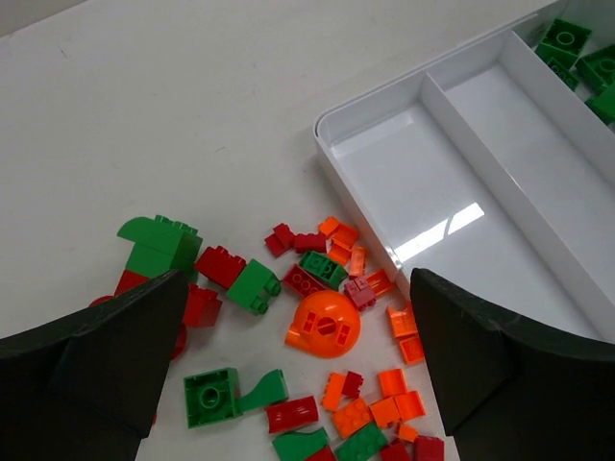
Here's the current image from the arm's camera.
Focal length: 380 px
Operator: After rotating the image 360 degrees, does the small green square brick near (564, 40) appear to the left of the green lego near (212, 393)?
A) yes B) no
Robot: B
Operator: A list of the two items meant to run from right to left was accidentally written left to right. Which item heads that mistaken list, the green lego near (212, 393) or the small green square brick near (564, 40)?
A) the green lego B) the small green square brick
Robot: A
Operator: If a scanner read this picture from top to bottom, which of the green lego near (212, 393) or the small green square brick near (564, 40) would get scanned first?
A) the small green square brick B) the green lego
Robot: A
